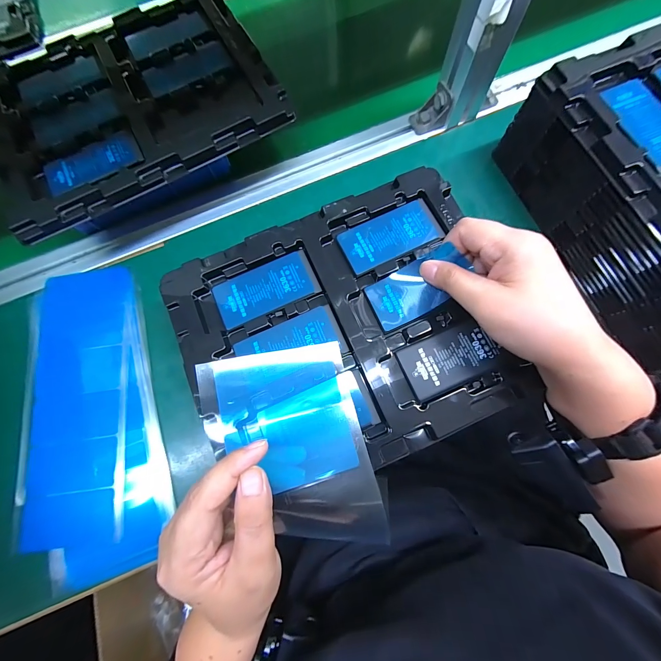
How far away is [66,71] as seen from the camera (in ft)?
1.05

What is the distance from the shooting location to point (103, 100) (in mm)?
308

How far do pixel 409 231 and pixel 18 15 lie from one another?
0.67 m

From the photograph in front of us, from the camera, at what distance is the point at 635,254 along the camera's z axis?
245mm

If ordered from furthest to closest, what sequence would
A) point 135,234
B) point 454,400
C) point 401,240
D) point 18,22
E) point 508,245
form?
point 18,22, point 135,234, point 401,240, point 454,400, point 508,245

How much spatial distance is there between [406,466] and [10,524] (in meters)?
0.39

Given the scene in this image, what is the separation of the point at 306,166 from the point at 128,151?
18.2 centimetres

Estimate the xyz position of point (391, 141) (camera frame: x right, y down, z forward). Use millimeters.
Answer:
(73, -223, 352)

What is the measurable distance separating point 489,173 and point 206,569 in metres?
0.43

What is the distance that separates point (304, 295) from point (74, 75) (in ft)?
1.16

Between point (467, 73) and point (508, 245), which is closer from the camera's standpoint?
point (508, 245)

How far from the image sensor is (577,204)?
0.27m

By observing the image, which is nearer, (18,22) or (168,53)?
(168,53)

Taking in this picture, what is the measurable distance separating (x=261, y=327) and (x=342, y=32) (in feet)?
2.05

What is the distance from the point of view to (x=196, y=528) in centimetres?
15.5

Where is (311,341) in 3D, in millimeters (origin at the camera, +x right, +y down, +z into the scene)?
(-16, 9, 246)

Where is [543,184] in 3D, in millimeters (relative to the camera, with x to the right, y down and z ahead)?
(212, -146, 297)

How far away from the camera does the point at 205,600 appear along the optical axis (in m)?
0.16

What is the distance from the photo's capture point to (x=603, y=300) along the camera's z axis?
285mm

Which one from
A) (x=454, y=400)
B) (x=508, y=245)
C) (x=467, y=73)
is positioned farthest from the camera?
(x=467, y=73)

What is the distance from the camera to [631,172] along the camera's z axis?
235 mm

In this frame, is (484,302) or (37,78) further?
(37,78)

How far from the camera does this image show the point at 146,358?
0.984 feet
